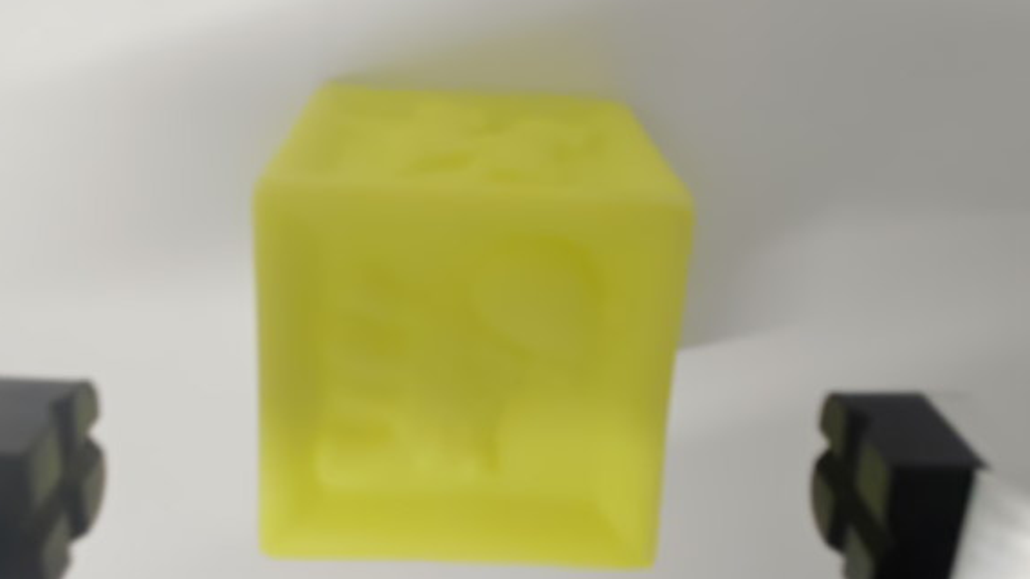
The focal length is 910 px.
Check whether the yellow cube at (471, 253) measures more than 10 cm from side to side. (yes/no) no
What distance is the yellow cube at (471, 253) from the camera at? 11.2 cm
